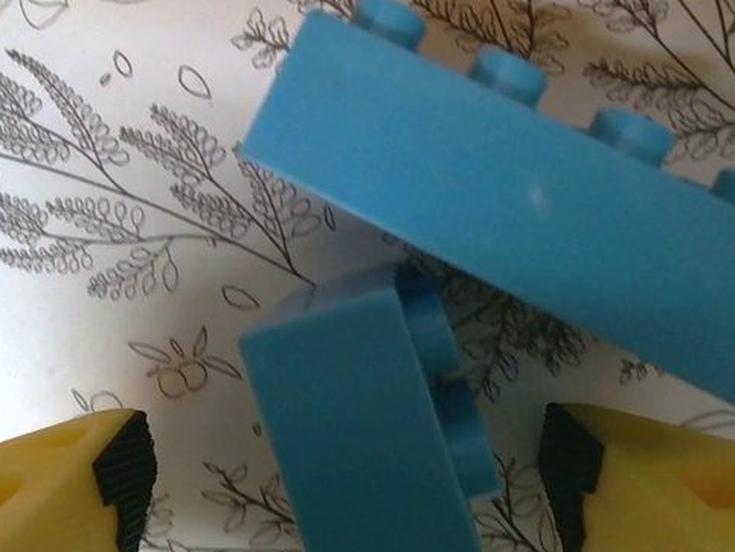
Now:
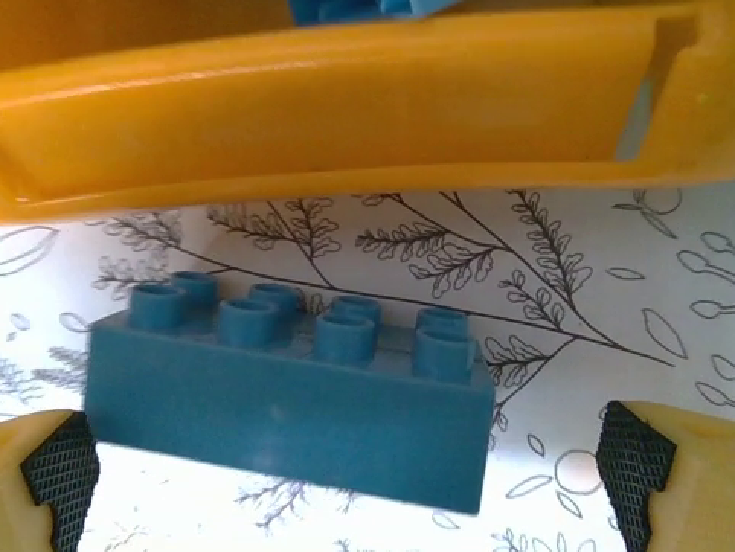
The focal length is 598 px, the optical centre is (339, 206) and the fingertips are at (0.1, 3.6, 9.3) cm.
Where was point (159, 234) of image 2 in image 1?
out of view
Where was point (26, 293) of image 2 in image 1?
[143, 30]
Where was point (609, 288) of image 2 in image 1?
out of view
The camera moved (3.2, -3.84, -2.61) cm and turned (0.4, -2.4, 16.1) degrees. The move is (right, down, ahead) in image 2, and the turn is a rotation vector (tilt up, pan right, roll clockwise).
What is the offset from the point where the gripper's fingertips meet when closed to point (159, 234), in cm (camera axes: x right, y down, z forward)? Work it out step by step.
Same point in image 1: out of view, so can't triangulate
Estimated depth ≈ 12.4 cm
Right of the camera = (x − centre x) × depth ÷ focal length = (159 − 339) × 12.4 ÷ 598 = -3.7 cm
Down from the camera = (y − centre y) × depth ÷ focal length = (234 − 206) × 12.4 ÷ 598 = 0.6 cm
Offset = (right, down, depth) − fingertips = (-3.7, 0.6, 12.4) − (0.1, 3.6, 9.3) = (-3.8, -3.0, 3.1) cm
Would the fingertips close on that exact spot? no
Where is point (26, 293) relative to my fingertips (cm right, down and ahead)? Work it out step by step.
Same point in image 1: (143, 30)
Lens distortion: small
Without the rotation = (143, 30) rotated by (-0.4, 2.4, -16.1) degrees = (131, 94)
Parallax in y = 94 − 293 = -199 px
Pixels from centre = 94 − 206 = -112 px
Depth = (focal length × move down − pixels from centre × move ahead) ÷ parallax = (598 × (-3.84) − (-112) × (-2.61)) ÷ (-199) = (-2296.32 − 292.32) ÷ (-199) = -2588.64 ÷ (-199) = 13.0 cm
Right of the camera = (x − centre x) × depth ÷ focal length = (26 − 339) × 13.0 ÷ 598 = -6.8 cm
Down from the camera = (y − centre y) × depth ÷ focal length = (293 − 206) × 13.0 ÷ 598 = 1.9 cm
Offset = (right, down, depth) − fingertips = (-6.8, 1.9, 13.0) − (0.1, 3.6, 9.3) = (-6.9, -1.7, 3.7) cm
Would the fingertips close on that exact spot? no
